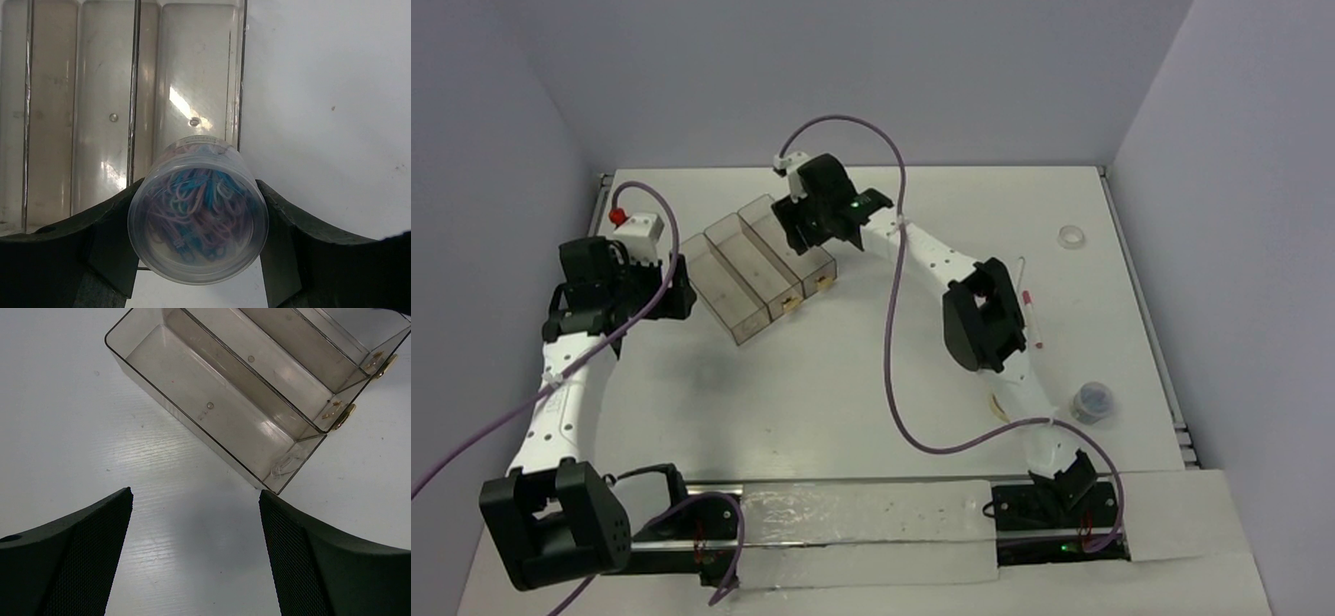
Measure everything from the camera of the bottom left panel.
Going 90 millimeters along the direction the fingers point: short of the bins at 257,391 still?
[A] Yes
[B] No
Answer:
[A]
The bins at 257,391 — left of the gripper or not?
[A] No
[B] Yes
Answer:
[A]
